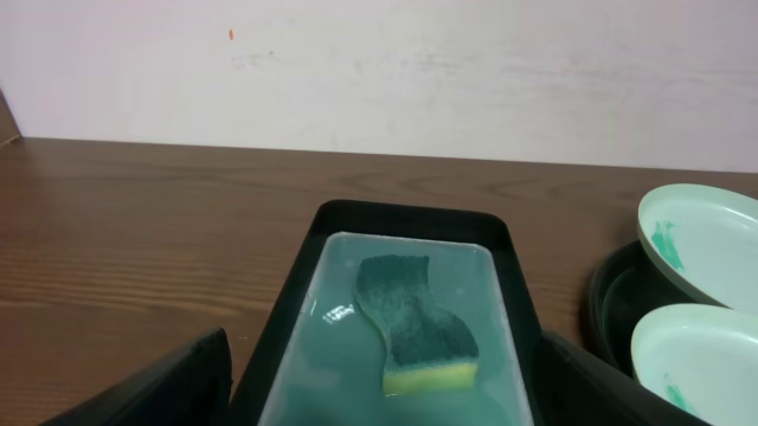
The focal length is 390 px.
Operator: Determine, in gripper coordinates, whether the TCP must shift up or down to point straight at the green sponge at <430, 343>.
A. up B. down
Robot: B
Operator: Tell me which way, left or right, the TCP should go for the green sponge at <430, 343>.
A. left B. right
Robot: B
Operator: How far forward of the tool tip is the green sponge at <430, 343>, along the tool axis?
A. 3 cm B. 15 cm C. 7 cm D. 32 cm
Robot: B
